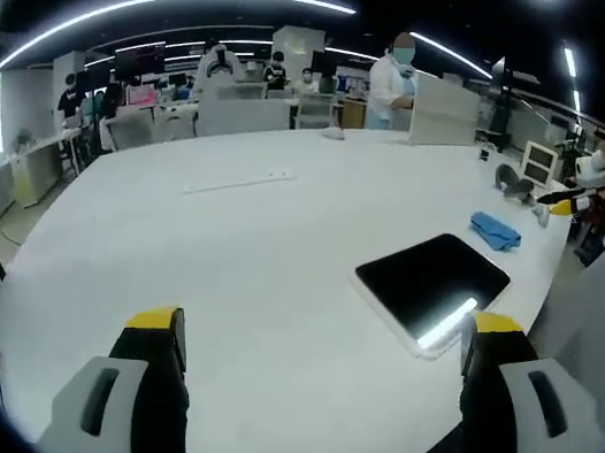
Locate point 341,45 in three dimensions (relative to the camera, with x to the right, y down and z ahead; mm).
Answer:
(860, -4433, 4727)

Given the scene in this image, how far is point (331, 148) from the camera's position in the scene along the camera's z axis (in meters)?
0.896

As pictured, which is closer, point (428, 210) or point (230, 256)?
point (230, 256)

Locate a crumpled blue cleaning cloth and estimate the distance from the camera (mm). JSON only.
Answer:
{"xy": [496, 230], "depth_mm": 382}

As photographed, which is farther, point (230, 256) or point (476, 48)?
point (476, 48)

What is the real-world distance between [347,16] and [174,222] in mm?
5527

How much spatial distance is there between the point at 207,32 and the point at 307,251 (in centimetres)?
622.7

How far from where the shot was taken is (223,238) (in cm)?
39.5

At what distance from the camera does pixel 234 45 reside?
4683 mm

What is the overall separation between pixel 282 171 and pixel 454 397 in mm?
627

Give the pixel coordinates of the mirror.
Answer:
(430, 283)

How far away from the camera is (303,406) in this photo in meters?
0.177

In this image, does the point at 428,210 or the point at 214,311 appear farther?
the point at 428,210

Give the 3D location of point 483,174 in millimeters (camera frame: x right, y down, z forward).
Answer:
(745, -213, 789)

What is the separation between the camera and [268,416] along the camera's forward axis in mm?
166

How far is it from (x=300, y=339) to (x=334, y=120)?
10.995 ft

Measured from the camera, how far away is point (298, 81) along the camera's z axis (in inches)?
173.06

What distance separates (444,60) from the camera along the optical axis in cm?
412.9

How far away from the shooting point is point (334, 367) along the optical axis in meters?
0.212

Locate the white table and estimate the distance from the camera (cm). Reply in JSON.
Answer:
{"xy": [230, 266], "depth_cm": 33.9}
